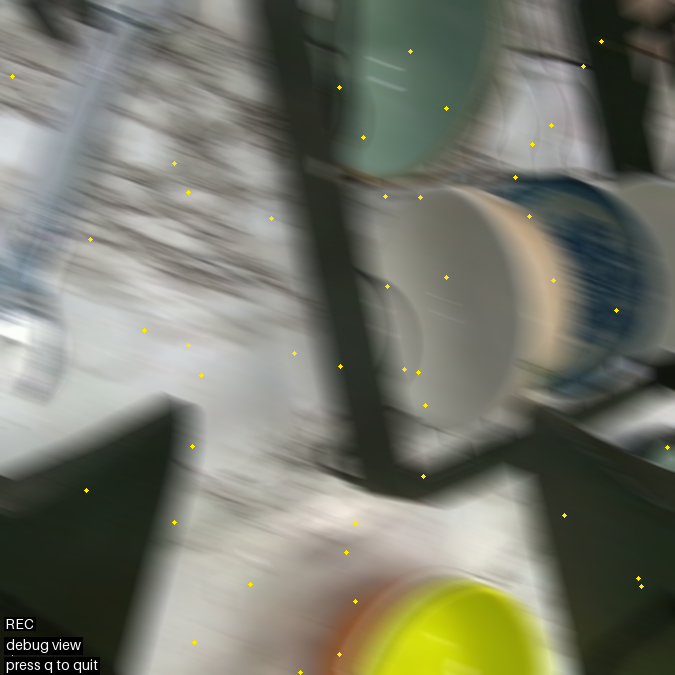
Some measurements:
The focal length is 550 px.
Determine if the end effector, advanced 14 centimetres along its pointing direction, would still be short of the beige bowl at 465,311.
No.

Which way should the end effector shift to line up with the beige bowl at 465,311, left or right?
Right.

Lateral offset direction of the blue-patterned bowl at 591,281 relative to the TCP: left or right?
Right.

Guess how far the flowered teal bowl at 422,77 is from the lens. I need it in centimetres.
27.8 centimetres.

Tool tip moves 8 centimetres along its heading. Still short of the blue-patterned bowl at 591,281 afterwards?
Yes.

